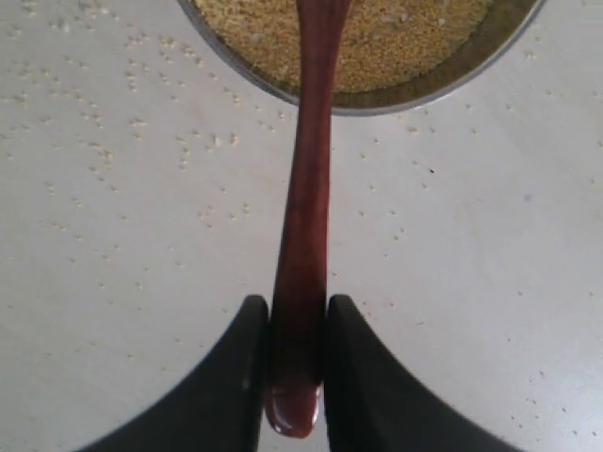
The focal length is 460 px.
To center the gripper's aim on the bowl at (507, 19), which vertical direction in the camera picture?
Up from the camera's view.
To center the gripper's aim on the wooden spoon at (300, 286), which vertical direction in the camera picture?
Up from the camera's view.
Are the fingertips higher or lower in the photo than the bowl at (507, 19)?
In the photo, the fingertips appear lower than the bowl at (507, 19).
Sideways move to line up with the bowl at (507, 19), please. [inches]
It's 3.0 in to the right.
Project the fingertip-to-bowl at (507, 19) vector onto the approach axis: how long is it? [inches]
3.1 in along the approach axis.
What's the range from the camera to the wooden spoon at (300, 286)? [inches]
Somewhere near 4.2 in.
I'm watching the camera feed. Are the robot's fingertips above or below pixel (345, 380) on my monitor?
The robot's fingertips appear above pixel (345, 380) in the photo.
